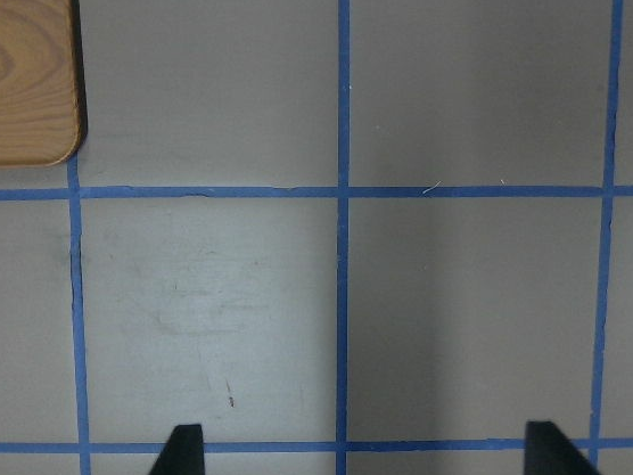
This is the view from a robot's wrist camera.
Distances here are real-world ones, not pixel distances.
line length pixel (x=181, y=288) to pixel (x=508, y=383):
31.6 centimetres
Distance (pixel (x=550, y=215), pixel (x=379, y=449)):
26.9 centimetres
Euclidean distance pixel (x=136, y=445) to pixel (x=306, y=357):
18.1 centimetres
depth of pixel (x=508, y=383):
49.0 centimetres
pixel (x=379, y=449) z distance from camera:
49.5 centimetres
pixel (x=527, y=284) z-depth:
48.3 centimetres
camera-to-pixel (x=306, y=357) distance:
48.7 centimetres
